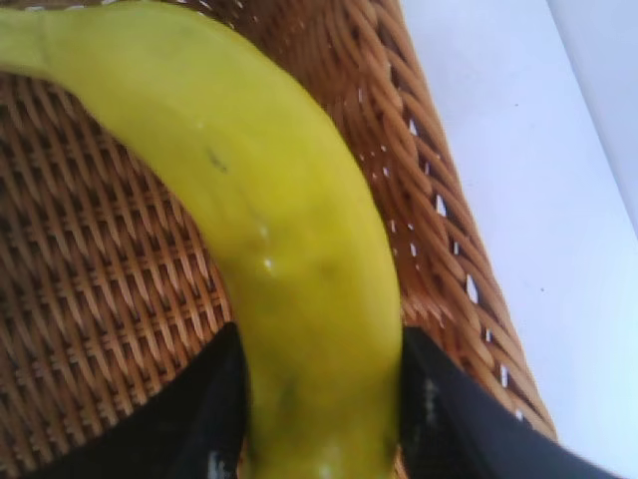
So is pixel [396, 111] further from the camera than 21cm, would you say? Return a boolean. false
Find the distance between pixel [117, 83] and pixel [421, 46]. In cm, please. 18.2cm
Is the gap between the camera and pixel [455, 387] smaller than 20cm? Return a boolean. true
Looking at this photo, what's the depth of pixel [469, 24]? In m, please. 0.253m
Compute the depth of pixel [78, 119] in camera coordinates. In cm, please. 17.6cm
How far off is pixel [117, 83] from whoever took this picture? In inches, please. 3.6in
